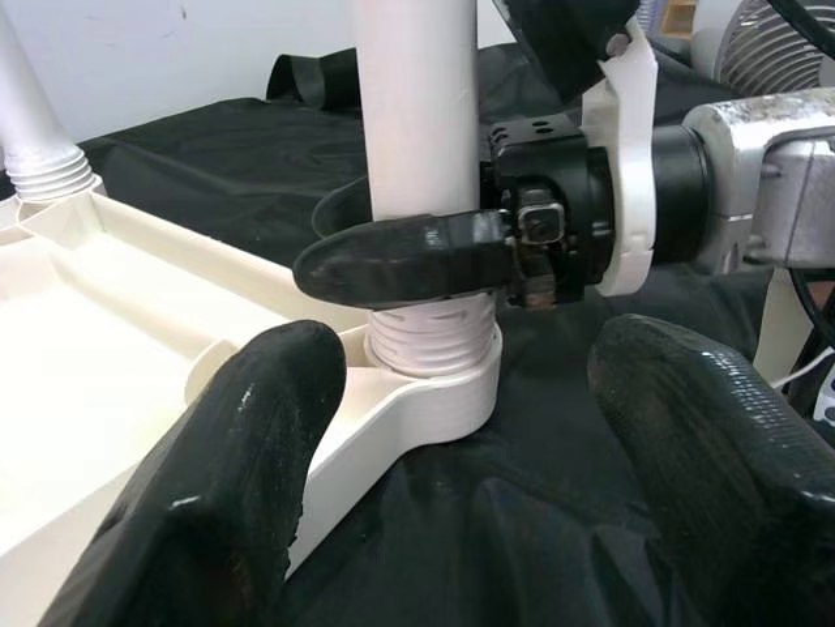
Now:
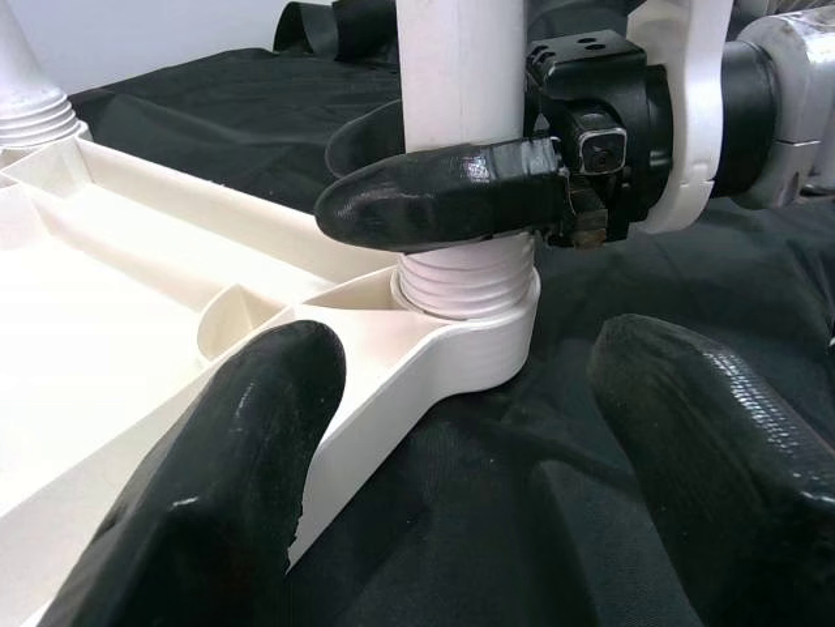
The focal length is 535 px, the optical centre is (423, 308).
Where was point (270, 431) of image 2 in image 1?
on the gripper
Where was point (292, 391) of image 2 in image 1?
on the gripper
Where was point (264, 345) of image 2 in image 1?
on the gripper
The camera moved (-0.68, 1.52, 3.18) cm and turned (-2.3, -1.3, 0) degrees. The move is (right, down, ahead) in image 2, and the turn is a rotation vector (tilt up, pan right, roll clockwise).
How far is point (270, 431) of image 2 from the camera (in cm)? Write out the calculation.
Same point in image 1: it moves with the camera, so can't triangulate
Depth by eye ≈ 6.8 cm
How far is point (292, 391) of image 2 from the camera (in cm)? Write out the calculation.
Same point in image 1: it moves with the camera, so can't triangulate
Depth by eye ≈ 7.7 cm
